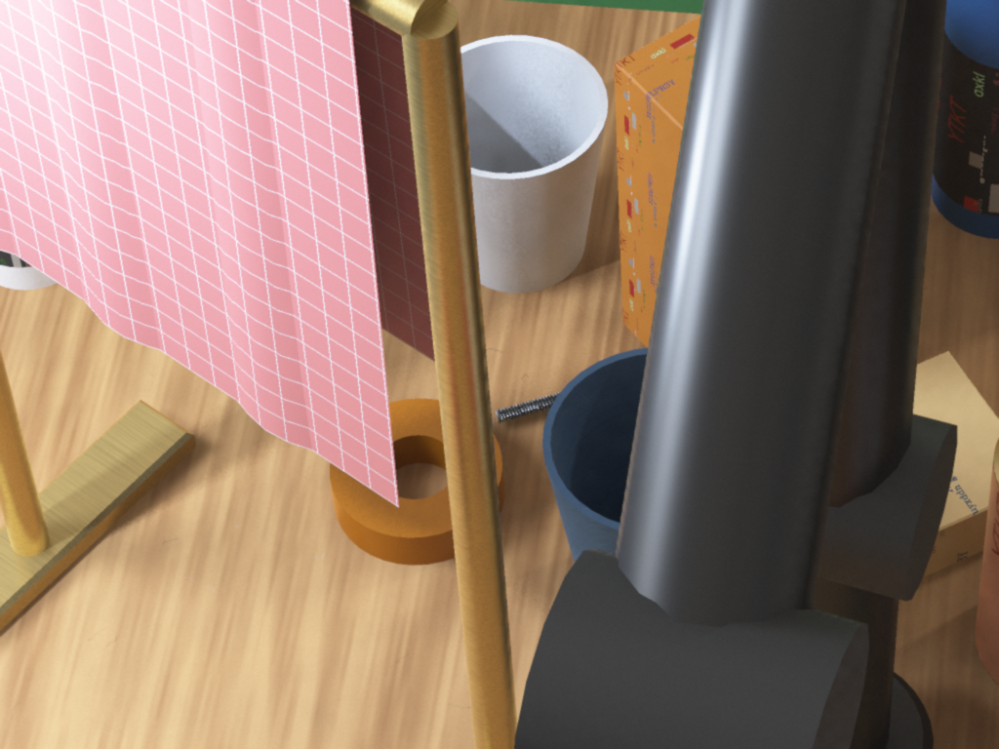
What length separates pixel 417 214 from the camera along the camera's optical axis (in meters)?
1.02

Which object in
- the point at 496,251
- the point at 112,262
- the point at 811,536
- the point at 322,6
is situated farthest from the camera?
the point at 496,251

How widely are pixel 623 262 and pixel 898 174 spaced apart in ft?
1.36

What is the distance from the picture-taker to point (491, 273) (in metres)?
1.46

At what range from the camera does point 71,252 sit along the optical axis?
1.14 metres

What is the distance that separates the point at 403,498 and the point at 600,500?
8.1 cm

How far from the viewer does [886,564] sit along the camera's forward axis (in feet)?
3.72

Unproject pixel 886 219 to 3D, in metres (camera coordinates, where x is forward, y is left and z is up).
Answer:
(1.026, -0.114, 0.046)

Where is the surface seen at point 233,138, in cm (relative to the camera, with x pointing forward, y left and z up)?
(101.4, 7.8, 6.9)

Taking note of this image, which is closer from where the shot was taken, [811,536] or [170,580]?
[811,536]

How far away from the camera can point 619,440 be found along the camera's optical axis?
52.85 inches

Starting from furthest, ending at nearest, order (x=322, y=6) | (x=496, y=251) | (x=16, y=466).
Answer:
1. (x=496, y=251)
2. (x=16, y=466)
3. (x=322, y=6)

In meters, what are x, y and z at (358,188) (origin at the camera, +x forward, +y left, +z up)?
(0.986, 0.040, 0.053)

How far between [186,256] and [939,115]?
0.46m

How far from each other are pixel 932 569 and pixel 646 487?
1.914ft

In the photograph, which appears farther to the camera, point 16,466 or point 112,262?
point 16,466

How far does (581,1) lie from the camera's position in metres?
2.06

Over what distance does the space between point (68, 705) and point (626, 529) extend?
58.8 cm

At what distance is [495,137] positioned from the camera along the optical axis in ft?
4.83

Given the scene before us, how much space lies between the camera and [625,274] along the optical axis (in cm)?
142.4

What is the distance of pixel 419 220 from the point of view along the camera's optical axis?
40.34 inches

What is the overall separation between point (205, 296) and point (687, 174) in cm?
31.8
